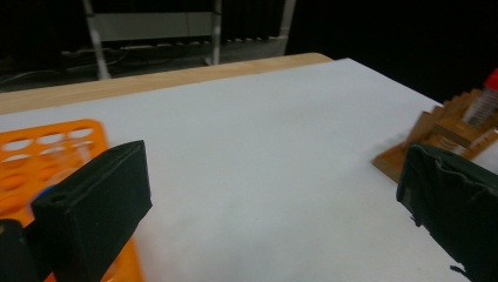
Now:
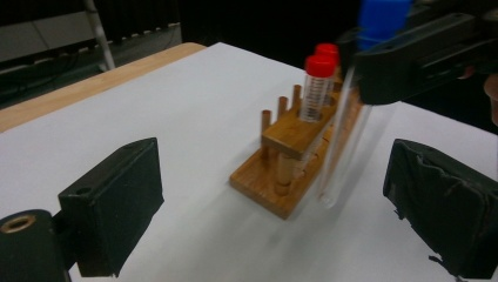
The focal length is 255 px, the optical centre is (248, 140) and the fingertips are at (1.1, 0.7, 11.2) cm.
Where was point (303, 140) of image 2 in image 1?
[472, 134]
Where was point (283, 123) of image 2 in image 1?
[451, 121]
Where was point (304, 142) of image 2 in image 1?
[473, 136]
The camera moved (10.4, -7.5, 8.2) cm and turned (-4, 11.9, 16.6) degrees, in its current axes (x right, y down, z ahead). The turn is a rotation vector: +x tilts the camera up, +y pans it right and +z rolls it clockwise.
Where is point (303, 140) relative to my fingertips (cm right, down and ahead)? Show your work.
In image 1: (472, 134)
Lens distortion: small
With the camera's turn undone = (472, 134) rotated by (4, -11.9, -16.6) degrees = (383, 69)
Shift in x = 383 - 303 = 80 px
Pixels from centre = 383 - 248 = 135 px
Depth = (focal length * move right - pixels from centre * move ahead) / shift = (255 * 10.4 - 135 * 8.2) / 80 = (2652 - 1107) / 80 = 1545 / 80 = 19.3 cm
Right of the camera = (x - centre x) * depth / focal length = (303 - 248) * 19.3 / 255 = 4.2 cm
Down from the camera = (y - centre y) * depth / focal length = (140 - 140) * 19.3 / 255 = 0.0 cm
Offset = (right, down, depth) - fingertips = (4.2, 0.0, 19.3) - (1.1, 0.7, 11.2) = (3.1, -0.7, 8.1) cm
Is that point where the fingertips would close? no
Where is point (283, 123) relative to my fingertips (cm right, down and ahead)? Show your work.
In image 1: (451, 121)
Lens distortion: small
With the camera's turn undone = (451, 121) rotated by (4, -11.9, -16.6) degrees = (364, 63)
Shift in x = 364 - 283 = 81 px
Pixels from centre = 364 - 248 = 116 px
Depth = (focal length * move right - pixels from centre * move ahead) / shift = (255 * 10.4 - 116 * 8.2) / 81 = (2652 - 951.2) / 81 = 1700.8 / 81 = 21.0 cm
Right of the camera = (x - centre x) * depth / focal length = (283 - 248) * 21.0 / 255 = 2.9 cm
Down from the camera = (y - centre y) * depth / focal length = (123 - 140) * 21.0 / 255 = -1.4 cm
Offset = (right, down, depth) - fingertips = (2.9, -1.4, 21.0) - (1.1, 0.7, 11.2) = (1.8, -2.1, 9.8) cm
Is that point where the fingertips would close? no
